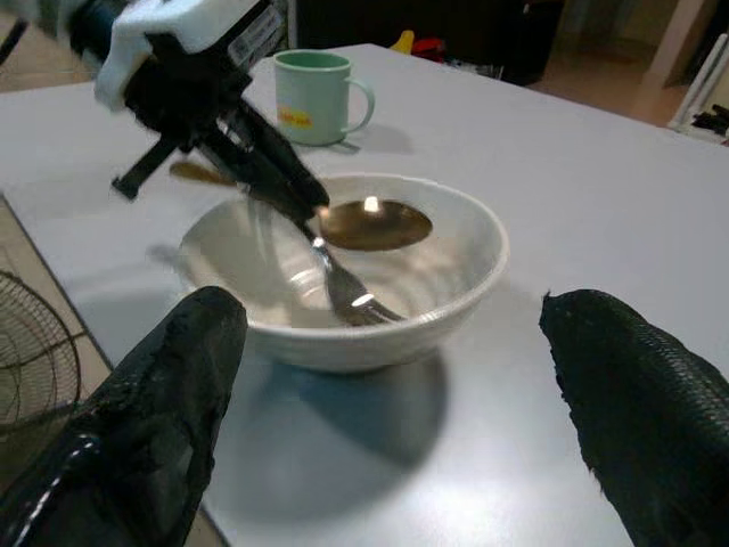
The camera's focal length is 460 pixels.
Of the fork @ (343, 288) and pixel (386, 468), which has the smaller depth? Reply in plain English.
That's pixel (386, 468).
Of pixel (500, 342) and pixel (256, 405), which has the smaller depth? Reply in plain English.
That's pixel (256, 405).
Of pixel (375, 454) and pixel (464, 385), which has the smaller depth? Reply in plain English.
That's pixel (375, 454).
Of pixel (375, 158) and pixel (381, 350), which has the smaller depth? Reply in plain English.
That's pixel (381, 350).
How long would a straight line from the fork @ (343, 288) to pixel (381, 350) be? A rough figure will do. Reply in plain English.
0.07 meters
